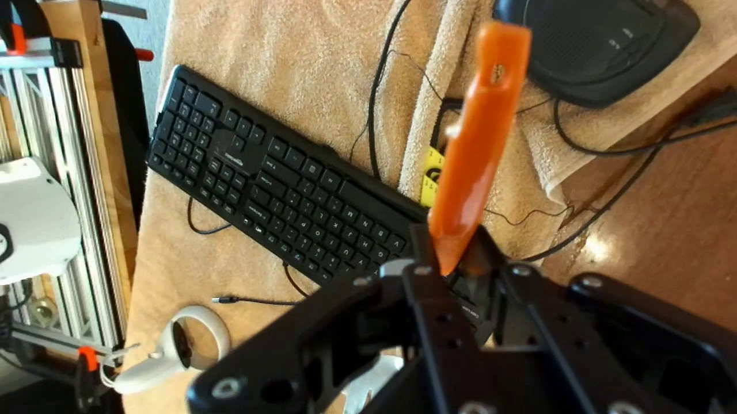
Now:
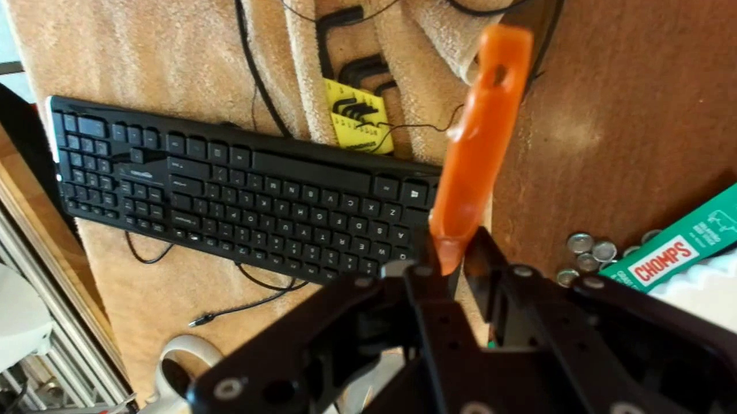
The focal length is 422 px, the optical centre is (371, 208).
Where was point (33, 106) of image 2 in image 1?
[139, 52]
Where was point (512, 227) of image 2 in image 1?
hidden
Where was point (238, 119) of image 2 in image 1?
[337, 147]
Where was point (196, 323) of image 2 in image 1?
[219, 300]
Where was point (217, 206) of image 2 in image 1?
[291, 211]
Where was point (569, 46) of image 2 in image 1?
[638, 197]
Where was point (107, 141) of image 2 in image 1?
[215, 121]
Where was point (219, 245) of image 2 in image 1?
[278, 244]
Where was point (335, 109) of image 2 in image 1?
[428, 173]
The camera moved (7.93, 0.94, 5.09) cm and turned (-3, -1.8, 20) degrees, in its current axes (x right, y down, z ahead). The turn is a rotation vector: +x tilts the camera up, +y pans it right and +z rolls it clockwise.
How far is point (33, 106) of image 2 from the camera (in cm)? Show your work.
Same point in image 1: (139, 52)
Lens distortion: small
With the camera's turn undone = (139, 52) rotated by (3, 1.8, -20) degrees = (110, 117)
Shift in x = 110 - 33 = 77 px
Pixels from centre = 110 - 371 = -261 px
Depth = (focal length * move right - pixels from centre * move ahead) / shift = (422 * 7.93 - (-261) * 5.09) / 77 = (3346.46 - (-1328.49)) / 77 = 4674.95 / 77 = 60.7 cm
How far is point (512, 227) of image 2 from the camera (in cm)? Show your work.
Same point in image 1: hidden, so can't triangulate
Depth ~ 37.5 cm
